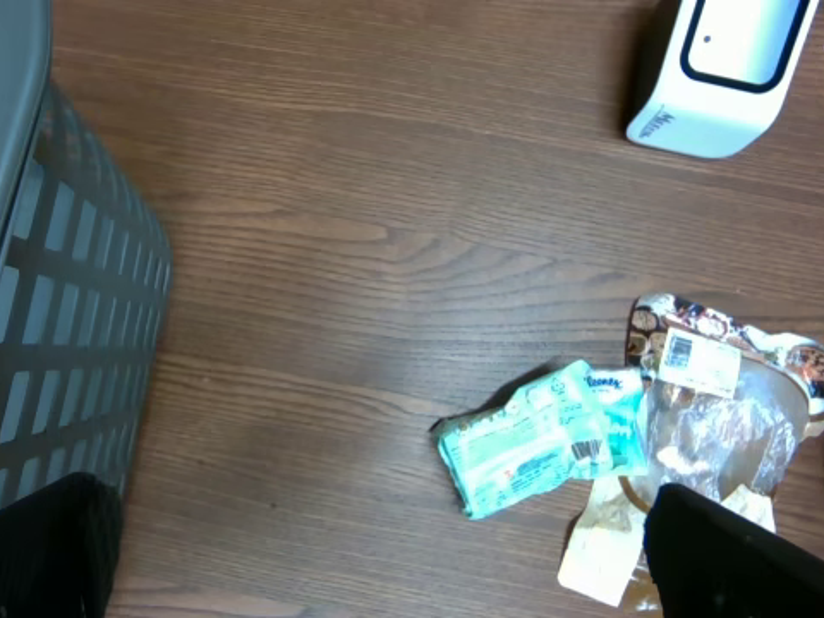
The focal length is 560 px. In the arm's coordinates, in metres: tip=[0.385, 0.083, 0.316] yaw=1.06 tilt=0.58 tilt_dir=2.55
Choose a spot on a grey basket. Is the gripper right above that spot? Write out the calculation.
Grey basket: at (0, 256)
Going straight down, the gripper lands at: (355, 407)
Gap right in the picture ≈ -0.103 m
Gap up in the picture ≈ 0.056 m
Picture right, in the arm's axes = (cos(yaw), sin(yaw)) = (cos(1.06), sin(1.06)) = (0.489, 0.872)
Picture up, in the arm's axes = (-sin(yaw), cos(yaw)) = (-0.872, 0.489)
Move = gap right × picture right + gap up × picture up = -0.103 × (0.489, 0.872) + 0.056 × (-0.872, 0.489) = (-0.099, -0.062) m
Goal = tip + move = (0.385, 0.083) + (-0.099, -0.062) = (0.286, 0.021) m
Length of the move = √((-0.099)² + (-0.062)²) = 0.117 m
Lined up (within 0.02 m)? 0.117 ≥ 0.02, so no
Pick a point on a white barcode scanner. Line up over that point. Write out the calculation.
White barcode scanner: at (721, 50)
Going straight down, the gripper lands at: (355, 407)
Gap right in the picture ≈ 0.246 m
Gap up in the picture ≈ 0.244 m
Picture right, in the arm's axes = (cos(yaw), sin(yaw)) = (cos(1.06), sin(1.06)) = (0.489, 0.872)
Picture up, in the arm's axes = (-sin(yaw), cos(yaw)) = (-0.872, 0.489)
Move = gap right × picture right + gap up × picture up = 0.246 × (0.489, 0.872) + 0.244 × (-0.872, 0.489) = (-0.092, 0.334) m
Goal = tip + move = (0.385, 0.083) + (-0.092, 0.334) = (0.293, 0.417) m
Length of the move = √((-0.092)² + 0.334²) = 0.346 m
Lined up before moving (within 0.02 m)? 0.346 ≥ 0.02, so no
